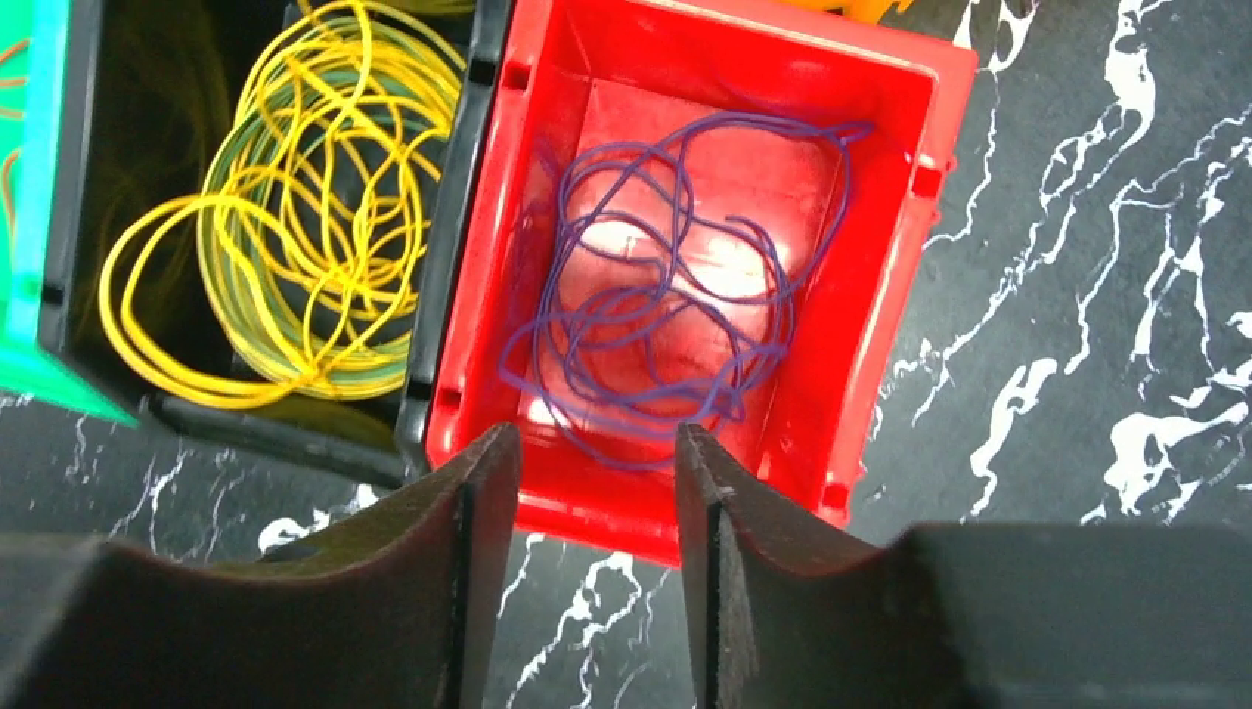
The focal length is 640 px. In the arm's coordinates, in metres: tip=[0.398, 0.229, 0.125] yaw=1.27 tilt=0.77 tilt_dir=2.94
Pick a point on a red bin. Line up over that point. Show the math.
Red bin: pixel (619, 67)
Spot straight below the gripper: (629, 378)
Gap right in the image ~ -0.001 m
Gap up in the image ~ 0.110 m
Image right, in the arm's axes = (cos(yaw), sin(yaw)) = (cos(1.27), sin(1.27)) = (0.296, 0.955)
Image up, in the arm's axes = (-sin(yaw), cos(yaw)) = (-0.955, 0.296)
Move = gap right * image right + gap up * image up = -0.001 * (0.296, 0.955) + 0.110 * (-0.955, 0.296) = (-0.105, 0.032) m
New position = tip + move = (0.398, 0.229) + (-0.105, 0.032) = (0.293, 0.261) m
Length of the move = sqrt((-0.105)**2 + 0.032**2) = 0.110 m
Lined up already (within 0.02 m)? 0.110 >= 0.02, so no
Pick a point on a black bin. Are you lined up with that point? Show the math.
Black bin: pixel (163, 55)
Spot straight below the gripper: (629, 378)
Gap right in the image ~ -0.139 m
Gap up in the image ~ 0.107 m
Image right, in the arm's axes = (cos(yaw), sin(yaw)) = (cos(1.27), sin(1.27)) = (0.296, 0.955)
Image up, in the arm's axes = (-sin(yaw), cos(yaw)) = (-0.955, 0.296)
Move = gap right * image right + gap up * image up = -0.139 * (0.296, 0.955) + 0.107 * (-0.955, 0.296) = (-0.143, -0.101) m
New position = tip + move = (0.398, 0.229) + (-0.143, -0.101) = (0.255, 0.128) m
Length of the move = sqrt((-0.143)**2 + (-0.101)**2) = 0.175 m
Lined up (within 0.02 m)? 0.175 >= 0.02, so no
